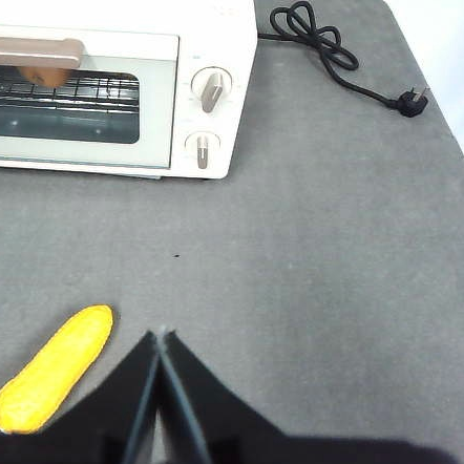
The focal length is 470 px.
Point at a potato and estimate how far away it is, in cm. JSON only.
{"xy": [40, 75], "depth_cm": 42.7}
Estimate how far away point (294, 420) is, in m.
0.421
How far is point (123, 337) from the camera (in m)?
0.454
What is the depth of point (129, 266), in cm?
49.7
